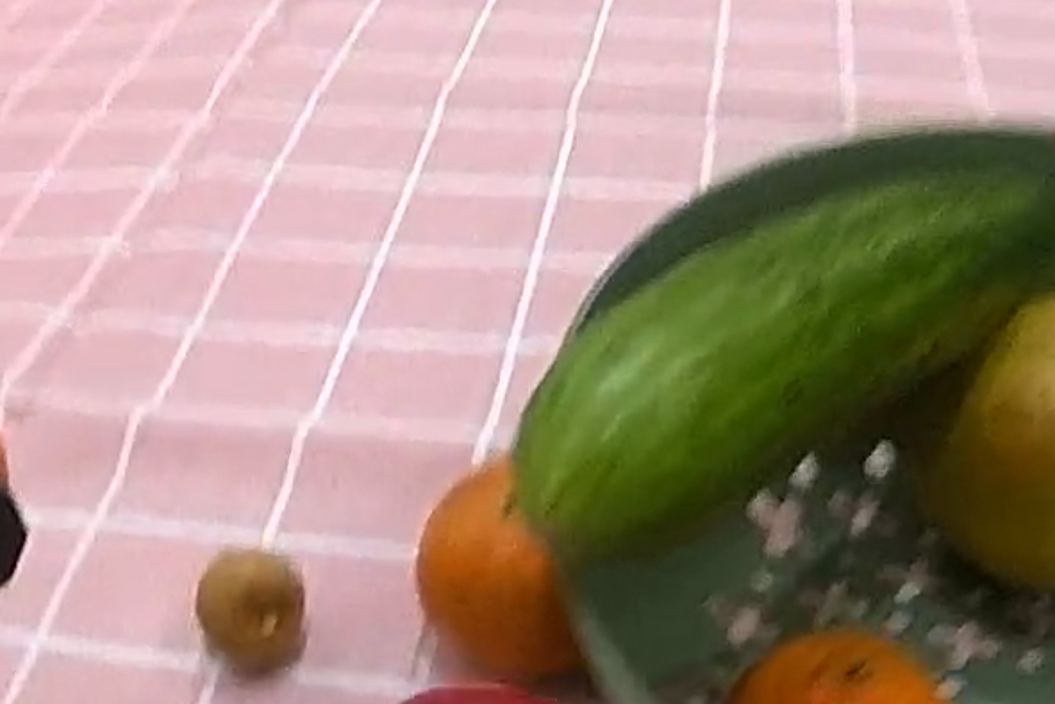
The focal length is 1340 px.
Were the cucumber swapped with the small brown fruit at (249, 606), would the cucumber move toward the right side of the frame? no
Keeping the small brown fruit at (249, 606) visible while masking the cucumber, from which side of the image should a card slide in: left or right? right
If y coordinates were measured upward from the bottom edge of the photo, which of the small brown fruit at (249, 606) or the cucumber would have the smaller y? the small brown fruit
